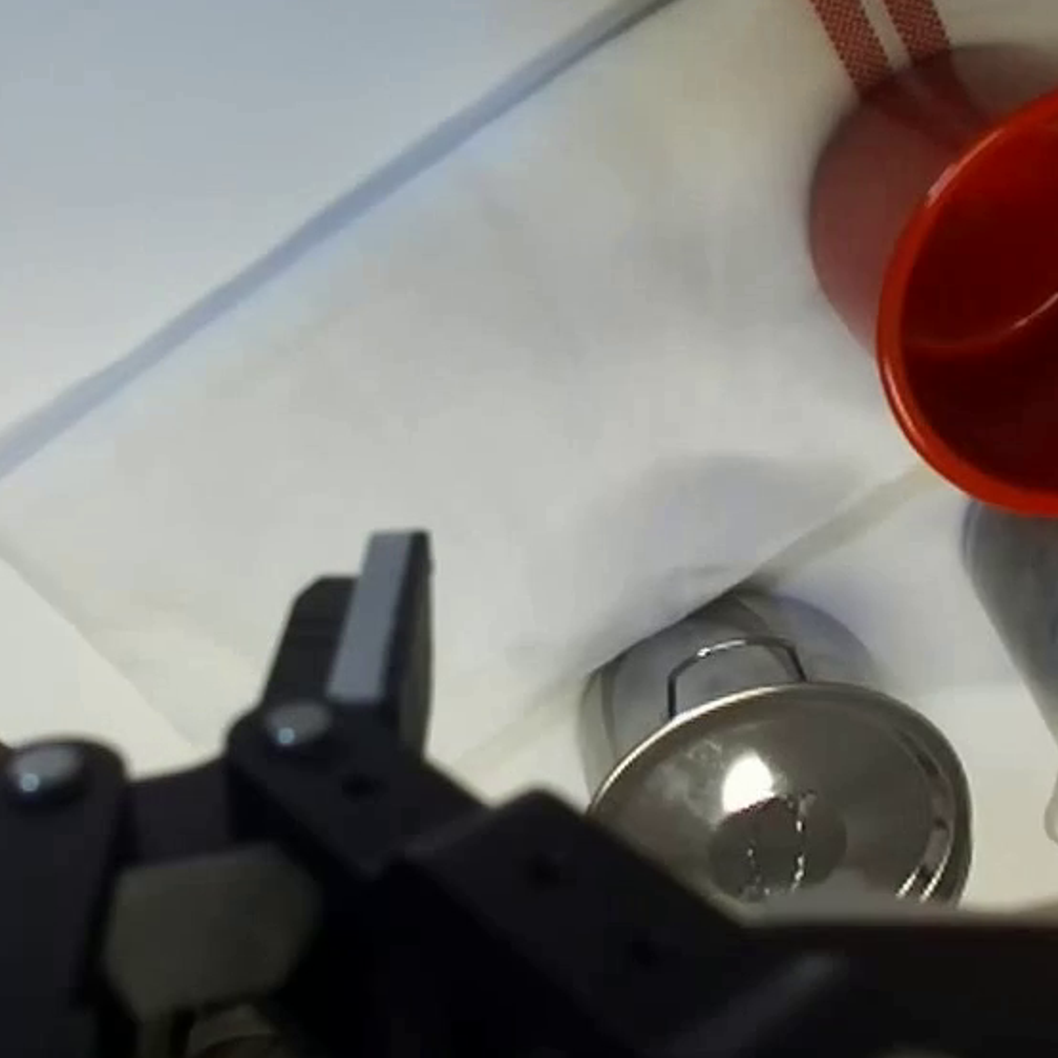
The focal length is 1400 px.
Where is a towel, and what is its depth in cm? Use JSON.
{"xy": [537, 367], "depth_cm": 36.2}
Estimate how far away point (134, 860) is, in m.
0.103
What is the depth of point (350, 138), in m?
0.338
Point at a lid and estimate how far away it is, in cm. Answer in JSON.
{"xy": [793, 787], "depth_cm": 35.8}
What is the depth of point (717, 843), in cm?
36.4
